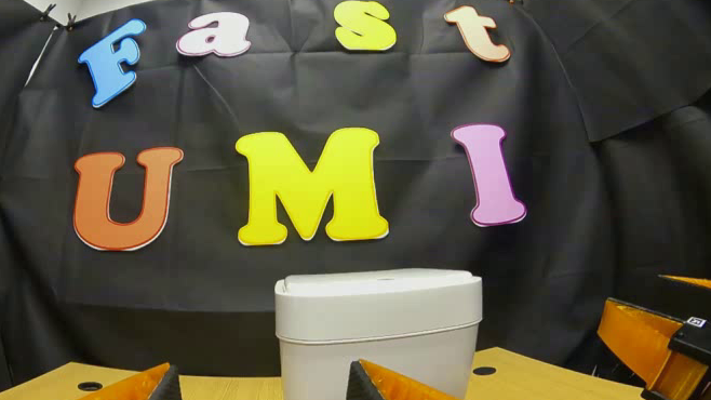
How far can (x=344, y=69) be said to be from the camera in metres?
0.864

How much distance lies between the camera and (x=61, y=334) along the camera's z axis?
522 mm

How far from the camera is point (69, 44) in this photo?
2.465 feet

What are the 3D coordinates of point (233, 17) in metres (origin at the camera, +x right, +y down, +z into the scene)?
(-0.322, -0.637, 0.864)

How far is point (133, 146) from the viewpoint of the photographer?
717 mm

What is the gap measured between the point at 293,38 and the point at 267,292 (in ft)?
2.516

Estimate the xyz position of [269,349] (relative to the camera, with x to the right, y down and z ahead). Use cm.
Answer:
(-15.9, 34.1, 61.6)

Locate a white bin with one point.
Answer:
(329, 384)

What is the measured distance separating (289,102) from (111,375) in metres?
0.833

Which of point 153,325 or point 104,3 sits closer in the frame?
point 153,325

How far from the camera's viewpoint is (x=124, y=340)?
0.558 metres

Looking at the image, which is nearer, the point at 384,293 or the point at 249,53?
the point at 384,293

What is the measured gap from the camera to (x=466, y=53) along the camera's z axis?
0.917 meters

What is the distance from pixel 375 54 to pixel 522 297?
814mm

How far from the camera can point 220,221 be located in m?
0.703

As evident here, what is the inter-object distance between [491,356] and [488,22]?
1119 mm

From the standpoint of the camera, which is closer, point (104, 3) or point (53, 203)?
point (53, 203)

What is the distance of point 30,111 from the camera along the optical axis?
61.1 cm
